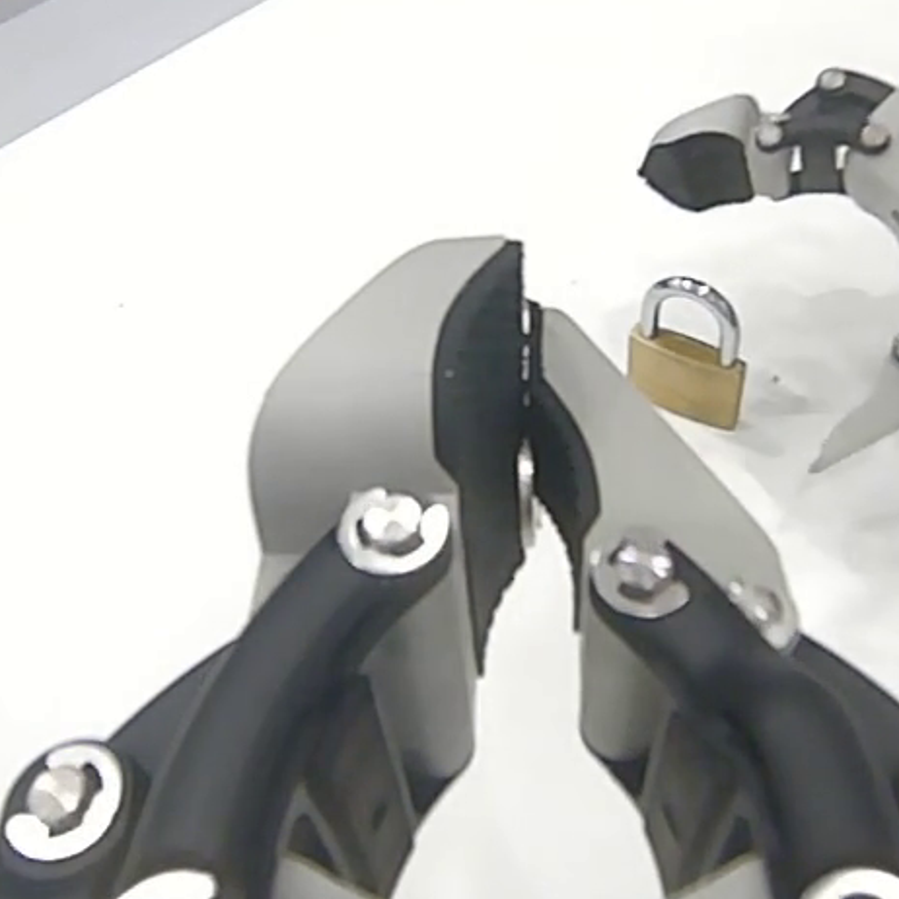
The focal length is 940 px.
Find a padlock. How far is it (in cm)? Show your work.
Pixel: (693, 378)
Opposite edges: (633, 331), (743, 364)
Size in pixels = sqrt((743 - 633)^2 + (364 - 331)^2) = 115 px
Real size: about 4.2 cm
Depth = focal length * real size / size in pixels = 940 * 4.2 / 115 = 34.3 cm
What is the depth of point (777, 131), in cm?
32.9
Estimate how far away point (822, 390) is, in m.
0.366
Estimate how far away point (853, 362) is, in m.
0.376
